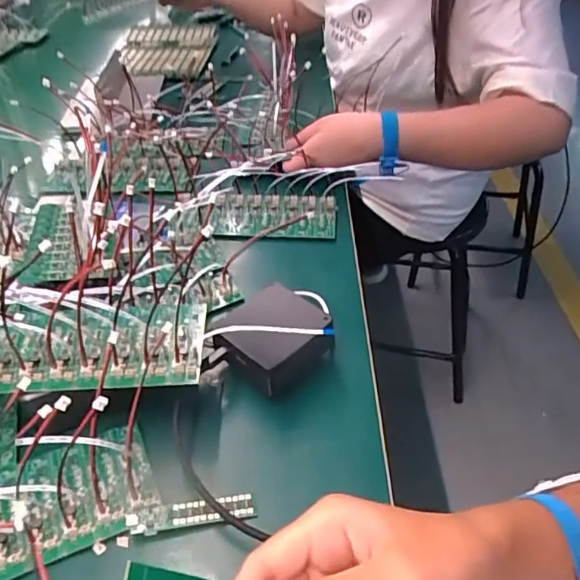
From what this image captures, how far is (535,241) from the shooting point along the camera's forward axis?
144.4cm

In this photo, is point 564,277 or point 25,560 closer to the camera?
point 25,560

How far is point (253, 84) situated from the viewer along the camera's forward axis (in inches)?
30.05

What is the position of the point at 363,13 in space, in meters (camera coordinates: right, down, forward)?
(0.114, -0.429, 0.848)

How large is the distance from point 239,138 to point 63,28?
616 millimetres

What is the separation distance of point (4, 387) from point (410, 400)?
99.3cm

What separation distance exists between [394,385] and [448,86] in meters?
0.675

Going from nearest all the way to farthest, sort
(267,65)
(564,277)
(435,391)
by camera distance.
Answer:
(267,65) < (435,391) < (564,277)

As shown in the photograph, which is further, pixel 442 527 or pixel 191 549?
pixel 191 549

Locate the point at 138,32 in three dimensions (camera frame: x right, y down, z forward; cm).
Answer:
(-30.3, -51.8, 110.0)

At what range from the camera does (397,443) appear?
1.277 meters

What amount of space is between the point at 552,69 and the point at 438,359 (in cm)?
68.9

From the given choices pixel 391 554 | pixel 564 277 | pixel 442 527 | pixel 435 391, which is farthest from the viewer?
pixel 564 277

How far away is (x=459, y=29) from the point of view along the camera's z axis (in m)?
0.716

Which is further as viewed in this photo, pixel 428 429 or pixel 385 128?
pixel 428 429

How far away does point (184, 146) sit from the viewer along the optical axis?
0.693 m

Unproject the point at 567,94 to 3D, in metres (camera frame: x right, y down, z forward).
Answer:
(0.334, -0.236, 0.660)

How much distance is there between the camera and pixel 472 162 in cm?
69.0

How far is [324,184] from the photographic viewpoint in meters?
0.628

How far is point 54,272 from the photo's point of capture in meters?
0.497

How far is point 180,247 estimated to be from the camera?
0.579m

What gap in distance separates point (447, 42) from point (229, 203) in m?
0.377

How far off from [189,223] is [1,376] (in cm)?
28.2
